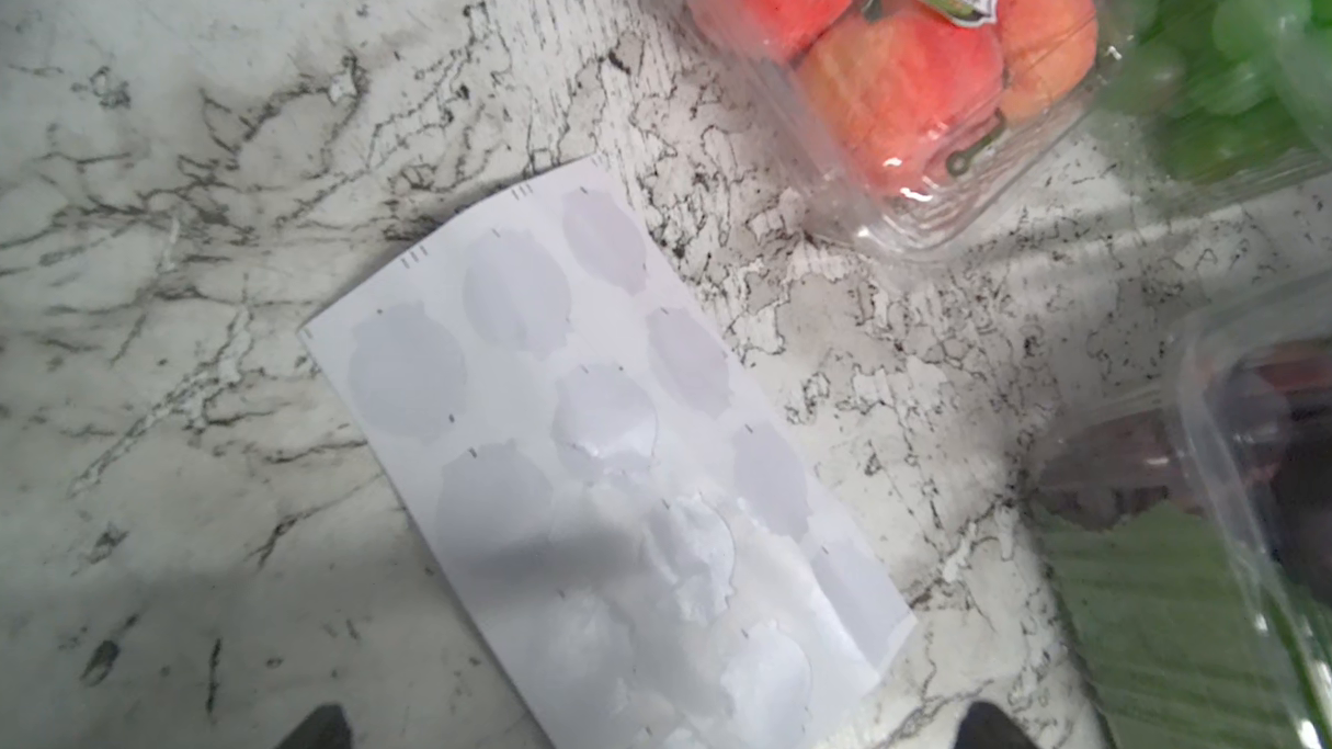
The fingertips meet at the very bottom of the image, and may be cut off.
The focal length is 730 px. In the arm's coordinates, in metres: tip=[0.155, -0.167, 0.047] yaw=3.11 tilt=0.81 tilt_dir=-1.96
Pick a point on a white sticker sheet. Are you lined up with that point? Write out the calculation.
White sticker sheet: at (611, 508)
Where the gripper would land if lowered straight down: (565, 688)
Offset right in the picture: about 0.007 m
Offset up in the picture: about 0.029 m
Picture right, in the arm's axes = (cos(yaw), sin(yaw)) = (cos(3.11), sin(3.11)) = (-1.000, 0.032)
Picture up, in the arm's axes = (-sin(yaw), cos(yaw)) = (-0.032, -1.000)
Move = offset right * picture right + offset up * picture up = 0.007 * (-1.000, 0.032) + 0.029 * (-0.032, -1.000) = (-0.008, -0.029) m
New position = tip + move = (0.155, -0.167) + (-0.008, -0.029) = (0.147, -0.196) m
Distance to move = sqrt((-0.008)^2 + (-0.029)^2) = 0.030 m
Lined up (within 0.02 m)? 0.030 >= 0.02, so no
